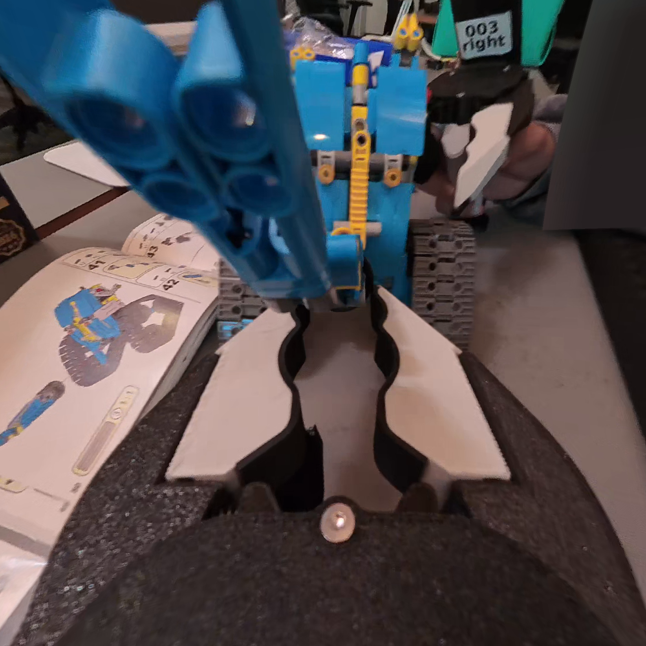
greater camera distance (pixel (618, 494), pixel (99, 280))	pixel (99, 280)
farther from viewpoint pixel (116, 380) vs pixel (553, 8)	pixel (553, 8)
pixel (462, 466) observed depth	6 centimetres
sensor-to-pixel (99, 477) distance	7 centimetres
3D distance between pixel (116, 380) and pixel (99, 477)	15 centimetres
